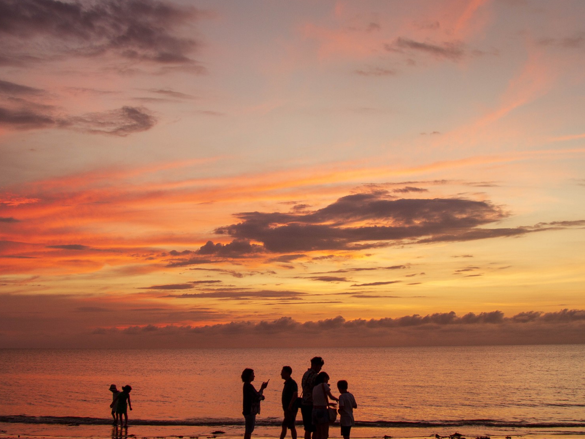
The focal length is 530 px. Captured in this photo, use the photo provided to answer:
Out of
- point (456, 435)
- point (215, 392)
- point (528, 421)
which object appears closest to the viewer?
point (456, 435)

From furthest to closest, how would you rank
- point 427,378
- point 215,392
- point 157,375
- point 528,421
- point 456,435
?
point 157,375
point 427,378
point 215,392
point 528,421
point 456,435

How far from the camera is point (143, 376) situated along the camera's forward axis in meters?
76.0

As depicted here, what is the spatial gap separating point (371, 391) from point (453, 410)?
15.1 meters

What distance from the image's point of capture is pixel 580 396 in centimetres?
4179

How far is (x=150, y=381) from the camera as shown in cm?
6479

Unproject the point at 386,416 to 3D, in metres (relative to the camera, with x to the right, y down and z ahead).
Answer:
(5.47, 11.50, 30.38)

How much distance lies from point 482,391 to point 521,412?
49.8 feet

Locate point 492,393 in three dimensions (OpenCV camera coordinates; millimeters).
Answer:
(17720, 15413, 45601)

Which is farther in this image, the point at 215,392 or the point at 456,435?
the point at 215,392

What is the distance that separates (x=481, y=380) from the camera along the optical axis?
60.5m

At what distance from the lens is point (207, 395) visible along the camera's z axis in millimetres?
45971

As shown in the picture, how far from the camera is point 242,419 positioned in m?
29.2

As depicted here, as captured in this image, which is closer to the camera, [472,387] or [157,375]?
[472,387]

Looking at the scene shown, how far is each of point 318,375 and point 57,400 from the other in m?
34.9

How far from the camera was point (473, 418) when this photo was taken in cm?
2933

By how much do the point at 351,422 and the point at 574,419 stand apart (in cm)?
2259

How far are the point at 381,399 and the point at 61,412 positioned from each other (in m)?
22.4

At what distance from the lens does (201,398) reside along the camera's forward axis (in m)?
43.2

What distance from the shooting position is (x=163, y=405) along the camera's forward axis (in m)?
37.2

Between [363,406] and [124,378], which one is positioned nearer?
[363,406]

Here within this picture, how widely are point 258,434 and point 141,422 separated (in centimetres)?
843

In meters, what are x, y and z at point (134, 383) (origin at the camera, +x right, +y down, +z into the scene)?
(-17.97, 18.89, 61.44)
